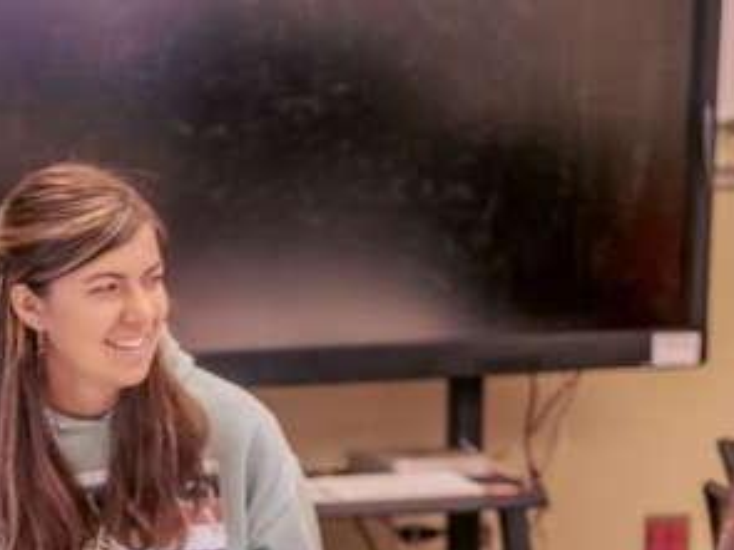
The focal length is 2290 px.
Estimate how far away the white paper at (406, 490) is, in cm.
409.4
